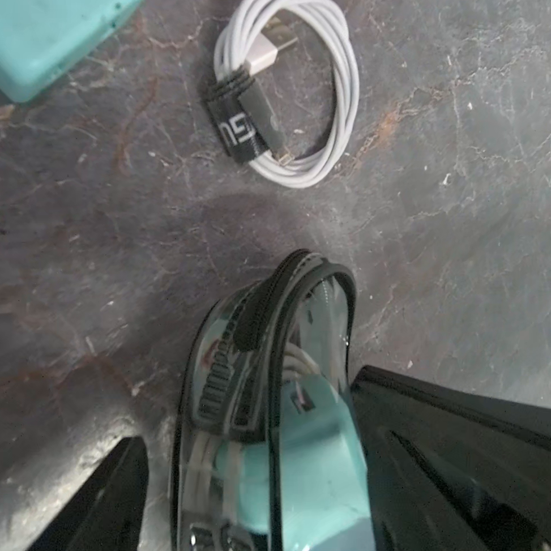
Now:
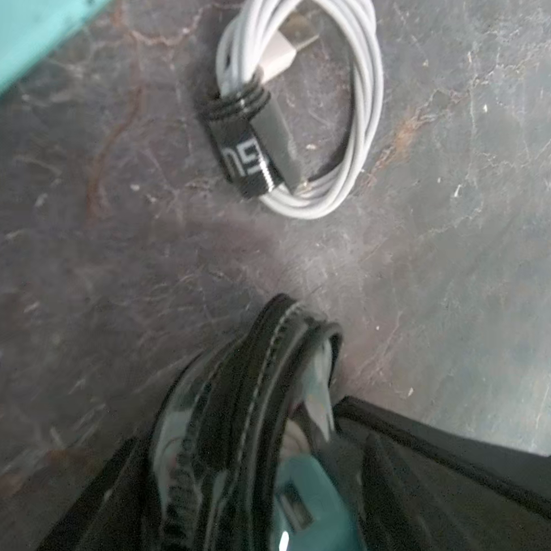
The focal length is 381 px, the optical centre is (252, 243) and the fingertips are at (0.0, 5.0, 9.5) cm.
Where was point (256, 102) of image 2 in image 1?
[243, 84]
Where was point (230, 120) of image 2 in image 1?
[223, 98]
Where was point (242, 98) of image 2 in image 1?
[231, 81]
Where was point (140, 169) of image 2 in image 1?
[156, 140]
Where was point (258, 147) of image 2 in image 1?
[245, 119]
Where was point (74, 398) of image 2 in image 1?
[105, 315]
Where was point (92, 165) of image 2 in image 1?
[119, 134]
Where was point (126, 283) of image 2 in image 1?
[145, 228]
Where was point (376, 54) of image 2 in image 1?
[350, 54]
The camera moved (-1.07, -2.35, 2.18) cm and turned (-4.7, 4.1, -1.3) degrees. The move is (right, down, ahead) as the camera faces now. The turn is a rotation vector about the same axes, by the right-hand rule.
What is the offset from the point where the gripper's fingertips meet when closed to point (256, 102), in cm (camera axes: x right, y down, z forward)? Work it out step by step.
Same point in image 1: (243, 84)
Lens distortion: small
Corrected for the turn = (243, 84) rotated by (4.7, -4.1, 1.3) degrees = (219, 45)
Shift in y = 45 − 102 = -57 px
Pixels from centre = 45 − 243 = -198 px
Depth = (focal length × move down − pixels from centre × move ahead) ÷ shift = (381 × (-2.35) − (-198) × 2.18) ÷ (-57) = (-895.35 − (-431.64)) ÷ (-57) = -463.71 ÷ (-57) = 8.1 cm
Right of the camera ≈ 0.1 cm
Down from the camera ≈ -2.8 cm
Offset = (right, down, depth) − fingertips = (0.1, -2.8, 8.1) − (0.0, 5.0, 9.5) = (0.1, -7.8, -1.4) cm
Between the fingers? no
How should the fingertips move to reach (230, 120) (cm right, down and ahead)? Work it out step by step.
Same point in image 1: (223, 98)
Lens distortion: small
Corrected for the turn = (223, 98) rotated by (4.7, -4.1, 1.3) degrees = (198, 59)
Shift in y = 59 − 120 = -61 px
Pixels from centre = 59 − 243 = -184 px
Depth = (focal length × move down − pixels from centre × move ahead) ÷ shift = (381 × (-2.35) − (-184) × 2.18) ÷ (-61) = (-895.35 − (-401.12)) ÷ (-61) = -494.23 ÷ (-61) = 8.1 cm
Right of the camera = (x − centre x) × depth ÷ focal length = (230 − 252) × 8.1 ÷ 381 = -0.5 cm
Down from the camera = (y − centre y) × depth ÷ focal length = (120 − 243) × 8.1 ÷ 381 = -2.6 cm
Offset = (right, down, depth) − fingertips = (-0.5, -2.6, 8.1) − (0.0, 5.0, 9.5) = (-0.5, -7.6, -1.4) cm
Between the fingers? no
